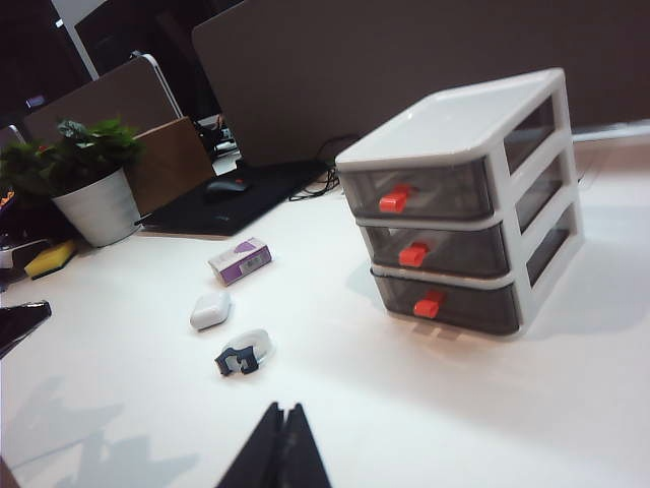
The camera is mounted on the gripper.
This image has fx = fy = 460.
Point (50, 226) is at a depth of 1.073 metres.
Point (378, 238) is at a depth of 0.398 metres.
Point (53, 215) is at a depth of 1.060 metres.
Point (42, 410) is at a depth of 0.502 metres.
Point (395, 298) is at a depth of 0.421 metres.
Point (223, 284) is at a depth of 0.620 metres.
